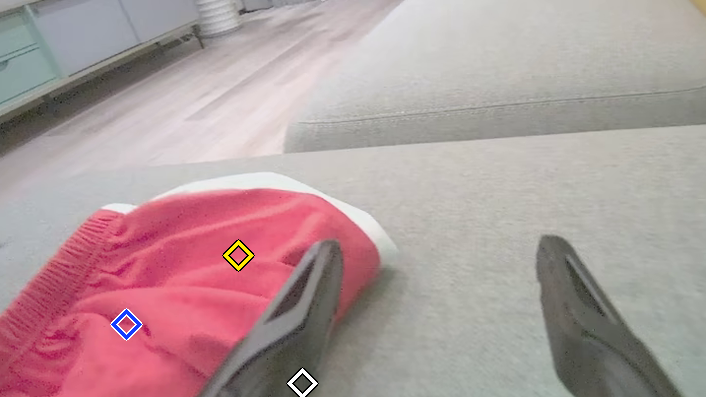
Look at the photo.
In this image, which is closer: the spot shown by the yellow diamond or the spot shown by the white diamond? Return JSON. {"estimate": "spot shown by the white diamond"}
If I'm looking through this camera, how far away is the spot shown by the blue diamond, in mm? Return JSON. {"estimate_mm": 202}
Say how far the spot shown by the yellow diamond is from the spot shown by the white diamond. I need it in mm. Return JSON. {"estimate_mm": 135}
